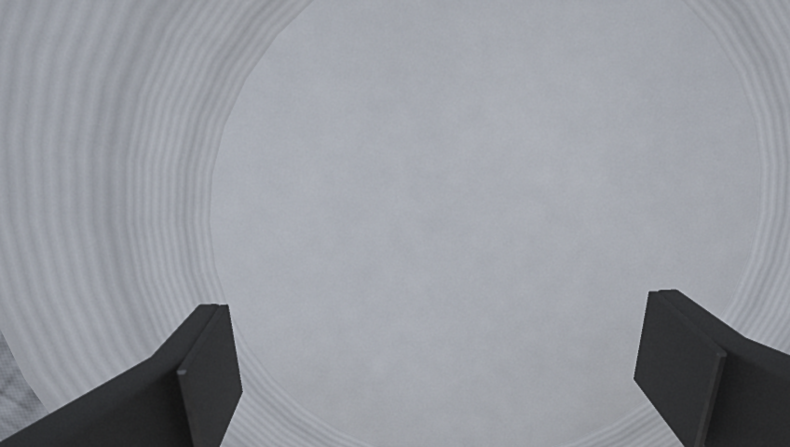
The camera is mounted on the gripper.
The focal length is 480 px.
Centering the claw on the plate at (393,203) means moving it 1.0 cm to the left and 2.2 cm up.
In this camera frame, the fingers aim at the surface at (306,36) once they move up.
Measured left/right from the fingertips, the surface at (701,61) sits 7.0 cm to the right.
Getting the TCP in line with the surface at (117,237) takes 8.3 cm to the left and 1.5 cm up.
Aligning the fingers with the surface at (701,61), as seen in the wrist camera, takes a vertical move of 5.9 cm up.
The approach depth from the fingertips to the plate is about 3.5 cm.
